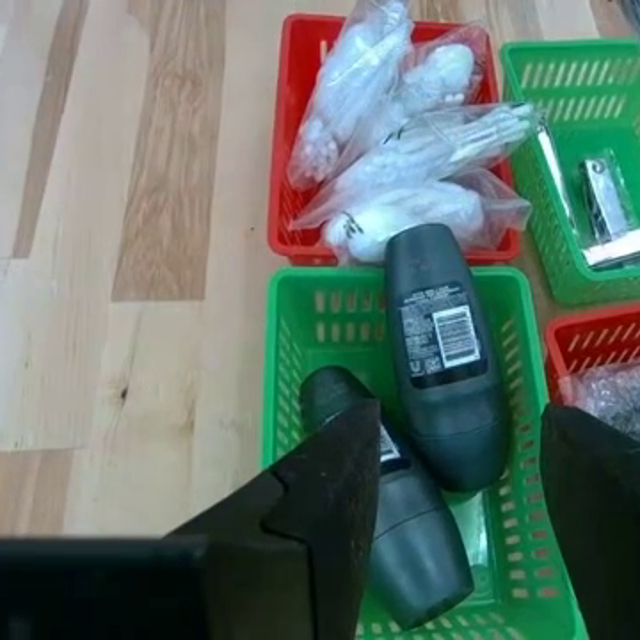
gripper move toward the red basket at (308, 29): left 6 cm, up 10 cm, forward 26 cm
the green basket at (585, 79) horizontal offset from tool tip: right 10 cm
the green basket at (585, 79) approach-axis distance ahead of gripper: 28 cm
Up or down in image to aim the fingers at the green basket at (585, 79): up
